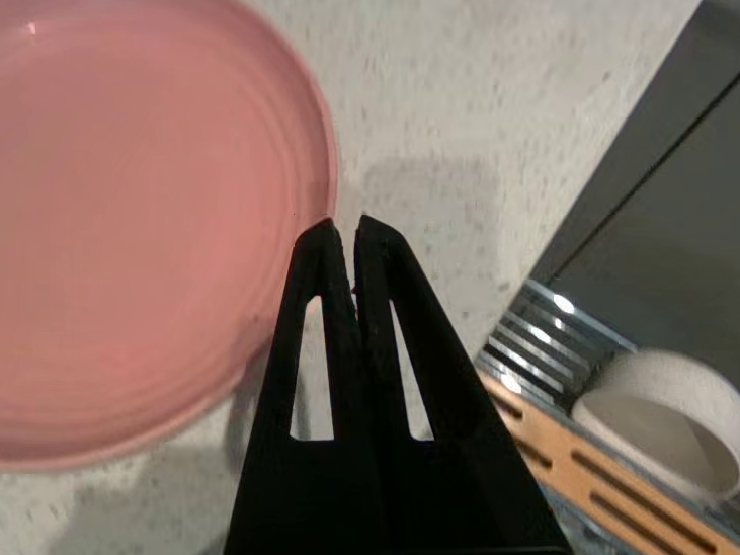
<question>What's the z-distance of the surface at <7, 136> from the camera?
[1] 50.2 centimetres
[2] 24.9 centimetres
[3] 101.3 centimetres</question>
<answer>[2] 24.9 centimetres</answer>
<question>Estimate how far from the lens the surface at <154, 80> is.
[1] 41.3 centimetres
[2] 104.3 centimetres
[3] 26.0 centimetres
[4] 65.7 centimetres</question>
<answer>[3] 26.0 centimetres</answer>
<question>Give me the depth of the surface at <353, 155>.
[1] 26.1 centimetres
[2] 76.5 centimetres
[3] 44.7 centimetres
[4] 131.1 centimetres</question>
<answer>[1] 26.1 centimetres</answer>
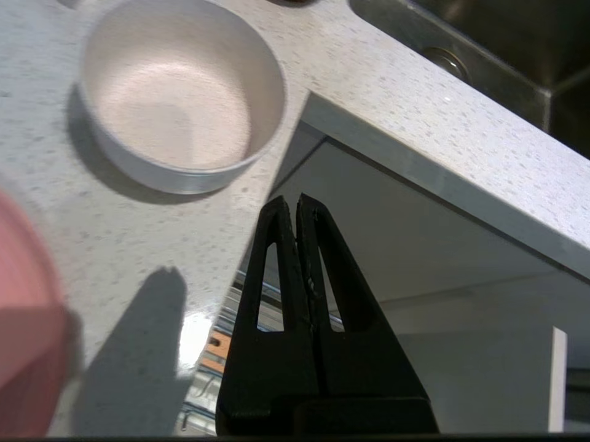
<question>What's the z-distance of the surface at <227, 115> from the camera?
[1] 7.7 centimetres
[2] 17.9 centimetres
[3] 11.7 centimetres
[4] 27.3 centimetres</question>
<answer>[4] 27.3 centimetres</answer>
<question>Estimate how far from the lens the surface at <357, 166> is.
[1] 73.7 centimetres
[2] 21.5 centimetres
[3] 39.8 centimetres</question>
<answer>[3] 39.8 centimetres</answer>
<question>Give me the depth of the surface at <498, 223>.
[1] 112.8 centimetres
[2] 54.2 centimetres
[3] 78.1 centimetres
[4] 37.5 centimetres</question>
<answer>[4] 37.5 centimetres</answer>
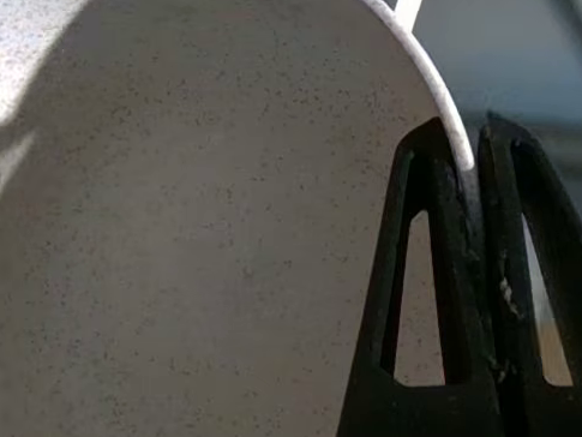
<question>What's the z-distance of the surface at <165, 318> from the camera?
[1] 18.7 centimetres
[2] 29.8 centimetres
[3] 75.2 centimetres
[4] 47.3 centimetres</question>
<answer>[1] 18.7 centimetres</answer>
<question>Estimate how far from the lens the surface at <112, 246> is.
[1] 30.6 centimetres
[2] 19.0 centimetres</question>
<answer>[2] 19.0 centimetres</answer>
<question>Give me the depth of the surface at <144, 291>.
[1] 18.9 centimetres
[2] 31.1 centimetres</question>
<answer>[1] 18.9 centimetres</answer>
